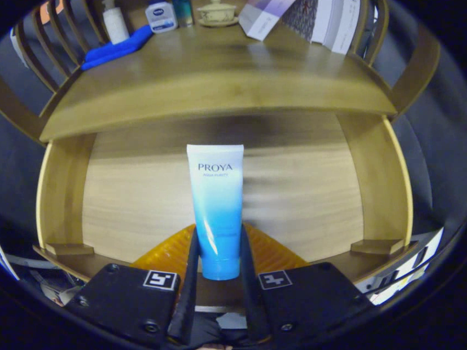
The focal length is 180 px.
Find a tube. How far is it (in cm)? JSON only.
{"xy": [215, 160], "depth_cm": 10.4}
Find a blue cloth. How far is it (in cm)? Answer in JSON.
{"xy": [101, 55], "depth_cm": 22.2}
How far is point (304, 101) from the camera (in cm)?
15.5
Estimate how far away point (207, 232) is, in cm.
10.9
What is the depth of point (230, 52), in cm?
20.5
